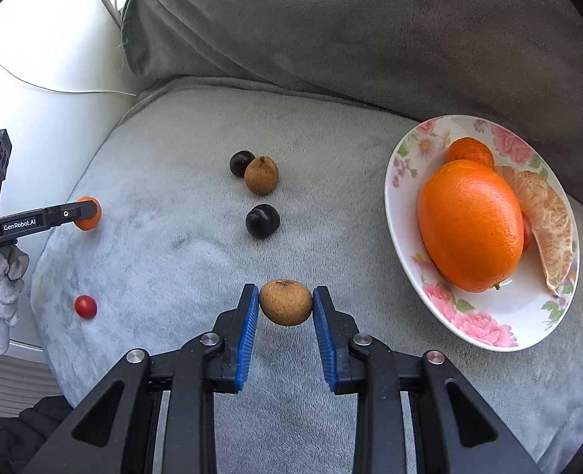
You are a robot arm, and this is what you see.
need distance the spot at 94,145 to the spot at 330,112
Report lengths in millimetres. A rough figure will do. Digits only.
Answer:
395
If I'm looking through this camera, how far away is the spot at 393,262? Report lengths in millimetres. A rough figure will do. Digits only.
Answer:
152
Depth reading at the spot at 330,112? Report lengths in millimetres. A rough figure will do. Digits only.
Answer:
218
What's the range from the camera to the spot at 94,145? Report lengths in millimetres. A rough figure will do. Digits only.
Answer:
307
is the camera less than 230 mm away from the spot at 456,247
Return a boolean.
Answer:
true
Depth reading at the spot at 250,148? Report lengths in millimetres. A rough figure will do. Digits only.
Answer:
219
Does the spot at 351,125 sit beyond the 90 mm mark from the camera? Return a boolean.
Answer:
true
Distance of the spot at 308,111 from the lens? Report lengths in millimetres. A rough figure will do. Digits only.
Answer:
225
